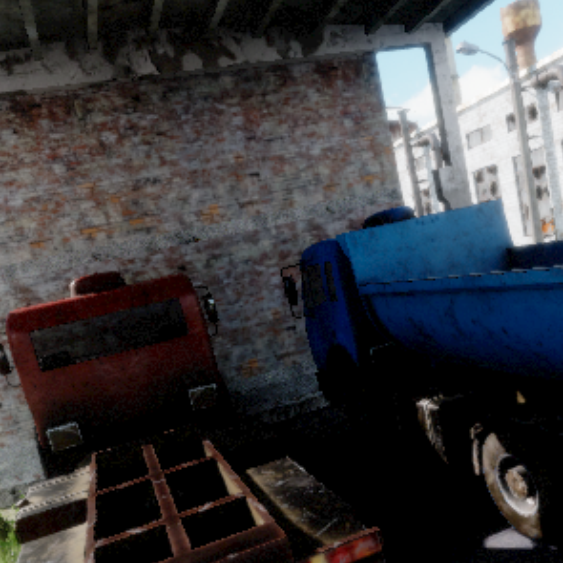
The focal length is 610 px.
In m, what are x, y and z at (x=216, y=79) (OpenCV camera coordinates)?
(-1.31, -4.16, 14.17)

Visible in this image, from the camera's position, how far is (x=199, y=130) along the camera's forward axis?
14.0 m

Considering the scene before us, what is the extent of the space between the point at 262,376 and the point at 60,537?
8483 millimetres

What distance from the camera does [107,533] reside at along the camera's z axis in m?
5.90

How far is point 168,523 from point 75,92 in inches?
419

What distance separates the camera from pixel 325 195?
14729mm

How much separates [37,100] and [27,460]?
7.20m

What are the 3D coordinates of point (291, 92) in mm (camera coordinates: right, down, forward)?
(282, -4065, 14615)

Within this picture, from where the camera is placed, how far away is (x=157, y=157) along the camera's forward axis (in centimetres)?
1374

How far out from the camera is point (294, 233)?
14.5 meters

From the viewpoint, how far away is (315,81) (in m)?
14.8

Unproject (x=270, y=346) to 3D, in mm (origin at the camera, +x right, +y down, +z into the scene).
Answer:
(-236, 1578, 14191)

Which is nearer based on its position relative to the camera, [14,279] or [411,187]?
[14,279]

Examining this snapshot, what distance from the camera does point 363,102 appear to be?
1510 cm

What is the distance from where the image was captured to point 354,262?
9.16 m

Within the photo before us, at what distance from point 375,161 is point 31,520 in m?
11.2

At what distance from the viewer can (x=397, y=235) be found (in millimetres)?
9420

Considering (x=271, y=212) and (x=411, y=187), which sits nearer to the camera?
(x=271, y=212)

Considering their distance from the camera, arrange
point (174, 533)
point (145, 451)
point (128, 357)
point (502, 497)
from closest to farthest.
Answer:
point (174, 533)
point (502, 497)
point (145, 451)
point (128, 357)

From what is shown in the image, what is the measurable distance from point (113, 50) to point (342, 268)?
21.6ft

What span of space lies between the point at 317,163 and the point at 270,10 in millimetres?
3372

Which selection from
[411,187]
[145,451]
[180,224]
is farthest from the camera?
[411,187]

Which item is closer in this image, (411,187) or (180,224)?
(180,224)
